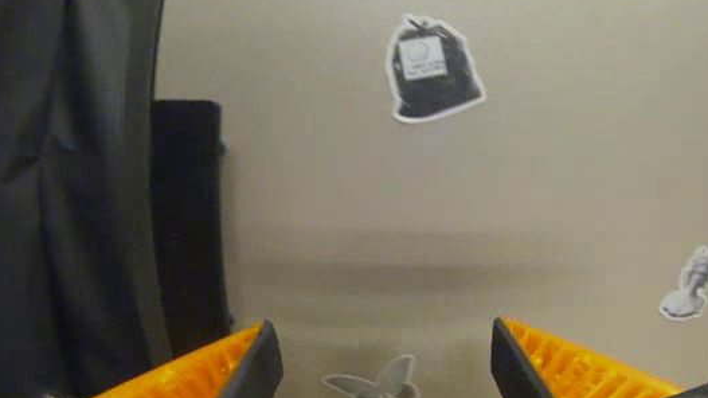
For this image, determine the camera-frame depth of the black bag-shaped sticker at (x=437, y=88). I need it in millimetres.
192
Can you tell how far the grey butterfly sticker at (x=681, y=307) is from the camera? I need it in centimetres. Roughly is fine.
19
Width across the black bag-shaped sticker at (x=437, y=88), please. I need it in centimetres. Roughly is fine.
4
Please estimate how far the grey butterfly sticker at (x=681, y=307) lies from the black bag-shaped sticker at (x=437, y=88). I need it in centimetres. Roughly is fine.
20
